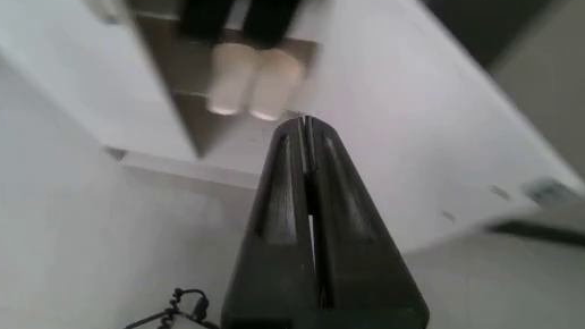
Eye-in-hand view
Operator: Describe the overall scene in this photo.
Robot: A dark gripper with two jaws points into the view from the bottom, in front of a blurry white piece of furniture standing on a pale floor. A pair of pale objects sits in an opening in the furniture, and blurry dark shapes hang in from the top. A thin black cord lies near the lower left.
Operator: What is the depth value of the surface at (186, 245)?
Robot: Roughly 105.6 centimetres.
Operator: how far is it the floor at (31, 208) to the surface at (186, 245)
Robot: Roughly 48.5 centimetres.
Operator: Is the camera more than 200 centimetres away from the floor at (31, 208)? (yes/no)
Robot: No.
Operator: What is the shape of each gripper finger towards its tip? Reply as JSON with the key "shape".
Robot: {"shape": "tapered"}
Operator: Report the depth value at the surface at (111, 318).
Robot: Roughly 100.4 centimetres.
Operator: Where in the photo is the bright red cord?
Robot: The cord is black, not red, and it's at the bottom left of the photo.
